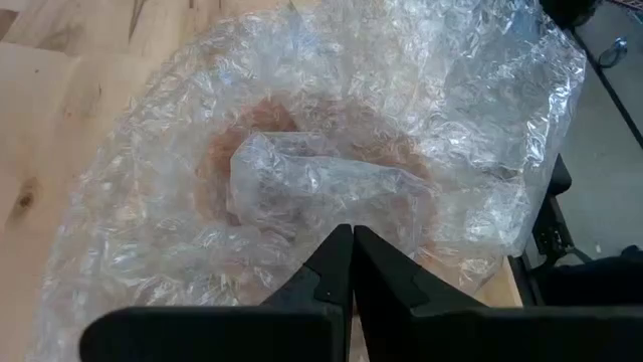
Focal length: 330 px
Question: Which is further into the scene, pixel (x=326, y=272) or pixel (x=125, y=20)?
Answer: Pixel (x=125, y=20), by depth.

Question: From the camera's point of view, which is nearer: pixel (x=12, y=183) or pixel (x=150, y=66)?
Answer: pixel (x=12, y=183)

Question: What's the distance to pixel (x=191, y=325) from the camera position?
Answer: 0.035 meters, roughly.

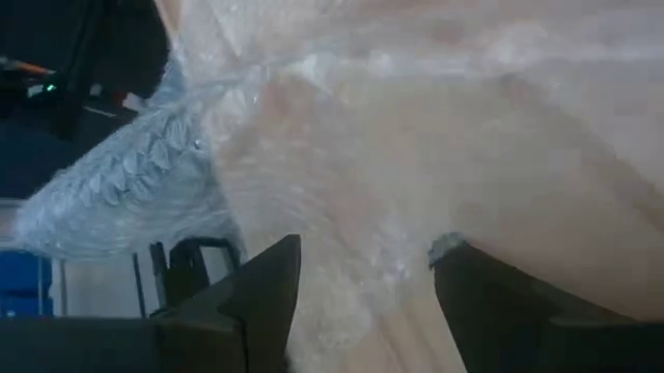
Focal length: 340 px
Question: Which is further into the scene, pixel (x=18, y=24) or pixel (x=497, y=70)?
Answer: Pixel (x=18, y=24), by depth.

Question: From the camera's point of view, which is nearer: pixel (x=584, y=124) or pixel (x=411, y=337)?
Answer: pixel (x=584, y=124)

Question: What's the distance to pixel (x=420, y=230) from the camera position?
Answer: 0.102 meters, roughly.

